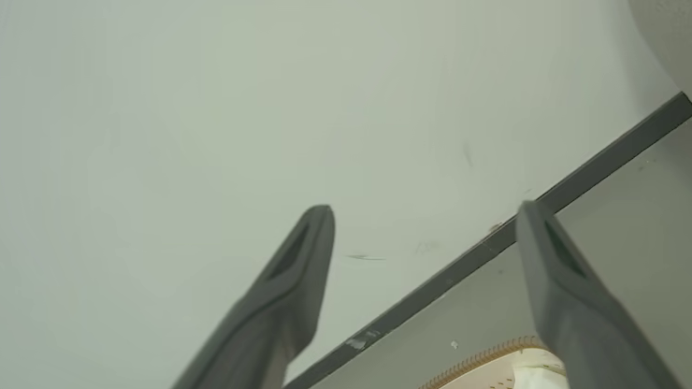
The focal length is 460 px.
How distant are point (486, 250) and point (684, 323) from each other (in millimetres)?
320

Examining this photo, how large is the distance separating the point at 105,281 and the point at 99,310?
89 millimetres

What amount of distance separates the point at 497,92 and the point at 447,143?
3.76 inches

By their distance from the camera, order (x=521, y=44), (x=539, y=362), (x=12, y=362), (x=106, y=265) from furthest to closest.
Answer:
(x=12, y=362) > (x=106, y=265) > (x=521, y=44) > (x=539, y=362)

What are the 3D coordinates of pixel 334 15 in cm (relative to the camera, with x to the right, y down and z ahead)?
(-1.2, -19.6, 51.3)

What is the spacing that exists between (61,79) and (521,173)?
23.60 inches

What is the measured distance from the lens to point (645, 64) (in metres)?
0.530

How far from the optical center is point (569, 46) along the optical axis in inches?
20.48

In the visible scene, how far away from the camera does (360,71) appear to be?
556 mm

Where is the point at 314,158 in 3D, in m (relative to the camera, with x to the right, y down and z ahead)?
(-0.042, -0.049, 0.643)

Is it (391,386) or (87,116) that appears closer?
(87,116)

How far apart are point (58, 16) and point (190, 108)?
161 mm

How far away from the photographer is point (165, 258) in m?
0.782

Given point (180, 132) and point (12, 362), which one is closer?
point (180, 132)

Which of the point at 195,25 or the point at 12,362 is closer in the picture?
the point at 195,25

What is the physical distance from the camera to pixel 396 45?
0.531m

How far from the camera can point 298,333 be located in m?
0.088

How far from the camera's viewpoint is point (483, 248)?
2.446 ft

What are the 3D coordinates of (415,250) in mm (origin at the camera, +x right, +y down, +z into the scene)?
(115, 91, 756)

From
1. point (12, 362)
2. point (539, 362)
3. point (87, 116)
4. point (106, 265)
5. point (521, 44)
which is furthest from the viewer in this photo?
point (12, 362)

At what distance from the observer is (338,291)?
825 millimetres

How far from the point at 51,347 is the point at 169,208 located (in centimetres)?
48.7

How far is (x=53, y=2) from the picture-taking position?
51.9 centimetres
